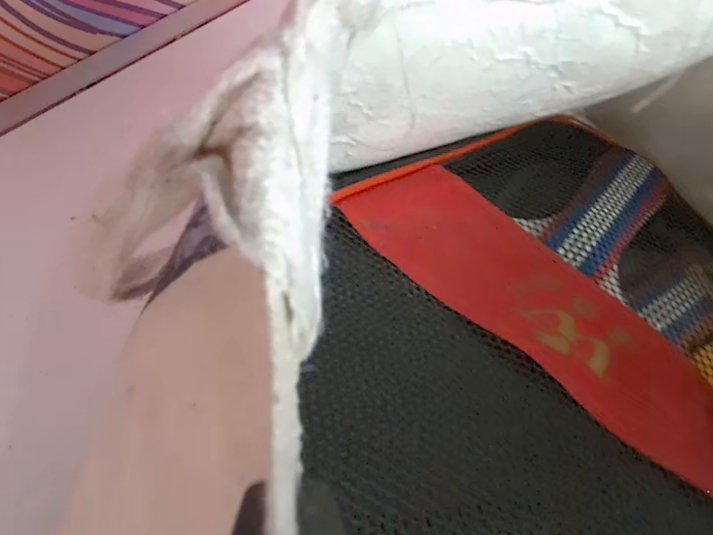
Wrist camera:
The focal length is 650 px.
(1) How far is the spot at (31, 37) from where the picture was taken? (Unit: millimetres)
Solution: Approx. 426 mm
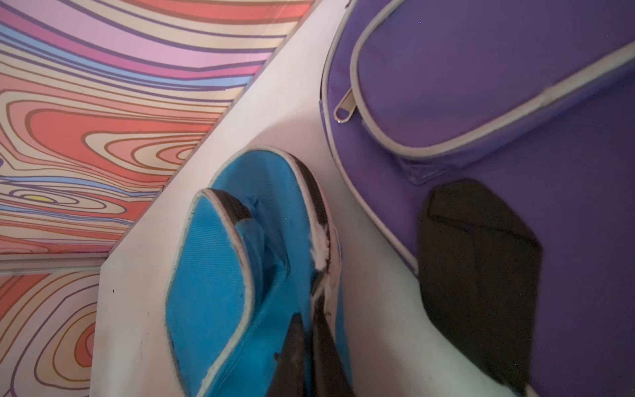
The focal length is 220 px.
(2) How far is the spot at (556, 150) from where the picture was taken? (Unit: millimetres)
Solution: Approx. 79 mm
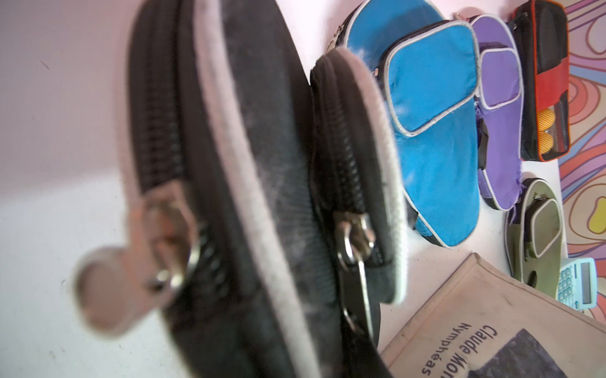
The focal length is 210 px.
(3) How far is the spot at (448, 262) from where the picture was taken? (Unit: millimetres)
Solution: Approx. 309 mm
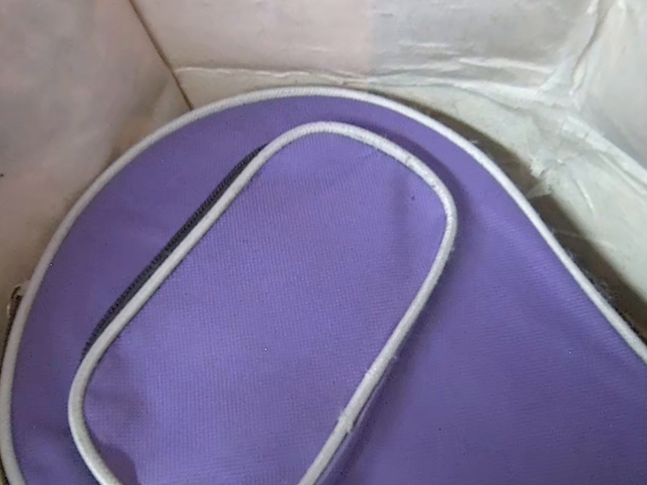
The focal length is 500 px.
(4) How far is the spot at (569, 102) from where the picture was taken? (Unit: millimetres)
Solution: Approx. 203 mm
